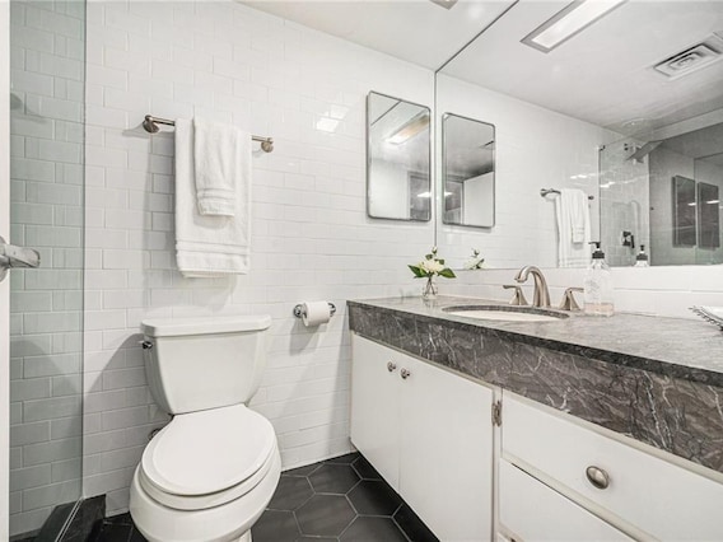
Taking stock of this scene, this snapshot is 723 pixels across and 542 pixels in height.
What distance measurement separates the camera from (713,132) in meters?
1.06

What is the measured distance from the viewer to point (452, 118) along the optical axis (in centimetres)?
211

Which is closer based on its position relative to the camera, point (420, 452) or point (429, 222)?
point (420, 452)

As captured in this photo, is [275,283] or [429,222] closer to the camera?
[275,283]

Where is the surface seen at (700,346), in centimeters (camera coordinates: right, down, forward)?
(68, 15, 70)

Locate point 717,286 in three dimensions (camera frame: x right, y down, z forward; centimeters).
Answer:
(106, 5, 104)

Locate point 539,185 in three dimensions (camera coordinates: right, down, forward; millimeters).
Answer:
(838, -406, 1627)

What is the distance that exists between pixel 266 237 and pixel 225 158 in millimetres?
400

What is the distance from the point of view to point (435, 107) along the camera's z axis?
219cm

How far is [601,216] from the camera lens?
1.35 m

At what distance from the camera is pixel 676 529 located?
0.58 metres

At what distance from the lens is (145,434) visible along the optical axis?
1446mm

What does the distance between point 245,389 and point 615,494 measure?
1.22 meters

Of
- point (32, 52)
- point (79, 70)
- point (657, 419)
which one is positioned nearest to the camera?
point (657, 419)

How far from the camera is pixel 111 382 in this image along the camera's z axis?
54.4 inches

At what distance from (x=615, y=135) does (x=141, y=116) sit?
1899mm

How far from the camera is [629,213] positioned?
1253mm

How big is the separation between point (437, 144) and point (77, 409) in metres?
2.26

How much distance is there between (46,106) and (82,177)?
10.5 inches

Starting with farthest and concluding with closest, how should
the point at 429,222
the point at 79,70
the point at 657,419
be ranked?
the point at 429,222
the point at 79,70
the point at 657,419

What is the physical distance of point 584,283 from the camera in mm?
1253

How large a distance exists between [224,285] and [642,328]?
1.53 m

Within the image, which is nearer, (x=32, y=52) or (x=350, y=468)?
(x=32, y=52)
